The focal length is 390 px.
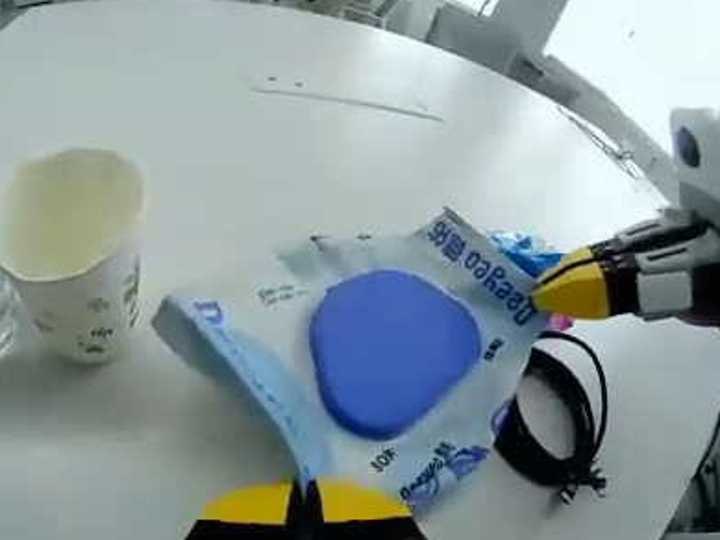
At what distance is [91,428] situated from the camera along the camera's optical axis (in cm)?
12.9

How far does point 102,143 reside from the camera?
255 mm

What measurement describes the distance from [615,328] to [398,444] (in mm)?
337

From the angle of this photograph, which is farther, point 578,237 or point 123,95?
point 578,237

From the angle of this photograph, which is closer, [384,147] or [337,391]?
[337,391]

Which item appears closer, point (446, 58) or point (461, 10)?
point (446, 58)

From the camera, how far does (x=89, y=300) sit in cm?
11.1

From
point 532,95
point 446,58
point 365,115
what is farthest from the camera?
point 532,95

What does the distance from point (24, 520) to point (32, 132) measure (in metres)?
0.311

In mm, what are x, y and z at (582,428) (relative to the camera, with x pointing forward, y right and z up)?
(235, 167, -108)

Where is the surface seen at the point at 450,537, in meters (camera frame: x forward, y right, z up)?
(0.157, 0.050, -0.129)

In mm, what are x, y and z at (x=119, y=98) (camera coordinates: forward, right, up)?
(307, -229, 178)

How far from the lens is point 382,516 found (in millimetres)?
83

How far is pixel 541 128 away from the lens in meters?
0.843

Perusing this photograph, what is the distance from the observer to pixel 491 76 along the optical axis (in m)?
1.105

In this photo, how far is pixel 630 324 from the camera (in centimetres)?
37.6

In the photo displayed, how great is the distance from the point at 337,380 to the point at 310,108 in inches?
13.73

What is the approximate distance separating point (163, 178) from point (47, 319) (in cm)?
16.6

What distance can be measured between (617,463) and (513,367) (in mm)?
155

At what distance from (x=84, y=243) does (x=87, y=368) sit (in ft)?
0.211

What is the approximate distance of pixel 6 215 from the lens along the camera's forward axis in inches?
3.99

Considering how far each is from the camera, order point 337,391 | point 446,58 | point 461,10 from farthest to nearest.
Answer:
point 461,10 > point 446,58 > point 337,391

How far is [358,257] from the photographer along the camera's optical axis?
195mm
